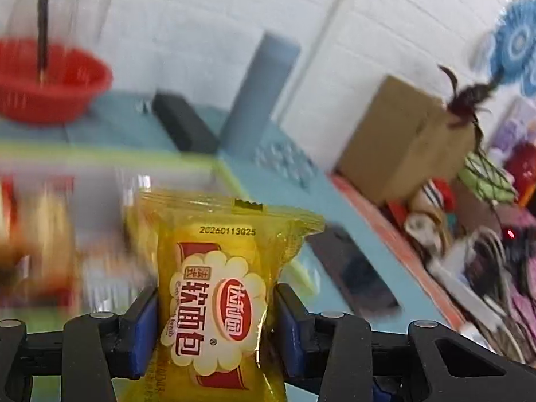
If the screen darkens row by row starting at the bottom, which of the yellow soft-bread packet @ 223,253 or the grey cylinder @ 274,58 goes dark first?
the yellow soft-bread packet
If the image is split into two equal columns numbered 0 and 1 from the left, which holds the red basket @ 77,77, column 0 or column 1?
column 0
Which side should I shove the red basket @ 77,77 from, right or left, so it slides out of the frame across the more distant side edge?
left
